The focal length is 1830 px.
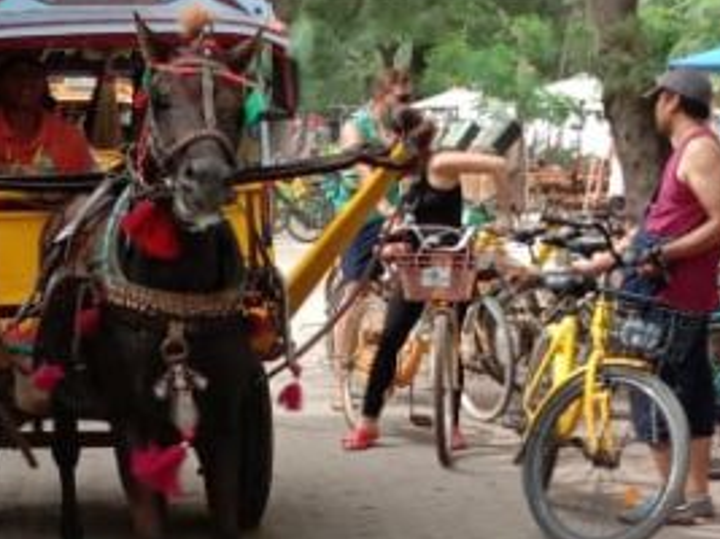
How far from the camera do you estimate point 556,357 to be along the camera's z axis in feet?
26.2

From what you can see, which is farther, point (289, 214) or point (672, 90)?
point (289, 214)

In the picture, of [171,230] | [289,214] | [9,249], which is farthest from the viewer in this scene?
[289,214]

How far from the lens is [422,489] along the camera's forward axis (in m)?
8.88

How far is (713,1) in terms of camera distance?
35883 millimetres

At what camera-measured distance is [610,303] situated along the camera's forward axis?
7.79 meters

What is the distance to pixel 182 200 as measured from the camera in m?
5.11

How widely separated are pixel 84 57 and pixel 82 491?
2027 mm

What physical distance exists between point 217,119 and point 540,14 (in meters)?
32.6

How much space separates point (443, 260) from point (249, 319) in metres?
3.61

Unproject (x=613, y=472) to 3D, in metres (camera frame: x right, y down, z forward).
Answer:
(1.07, 0.86, 7.78)

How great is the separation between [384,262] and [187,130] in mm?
4783

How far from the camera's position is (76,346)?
5640mm

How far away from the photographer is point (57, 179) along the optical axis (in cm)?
612

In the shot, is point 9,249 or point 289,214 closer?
point 9,249

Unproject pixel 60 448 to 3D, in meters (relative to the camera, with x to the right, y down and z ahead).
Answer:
(-1.10, 0.66, 6.75)

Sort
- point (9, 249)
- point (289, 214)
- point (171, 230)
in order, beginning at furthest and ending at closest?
point (289, 214) → point (9, 249) → point (171, 230)

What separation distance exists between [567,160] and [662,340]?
31515mm

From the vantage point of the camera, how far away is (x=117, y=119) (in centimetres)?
909

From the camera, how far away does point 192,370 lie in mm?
5417

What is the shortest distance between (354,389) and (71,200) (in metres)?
4.91

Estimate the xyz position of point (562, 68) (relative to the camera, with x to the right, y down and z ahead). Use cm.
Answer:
(419, -417, 3782)
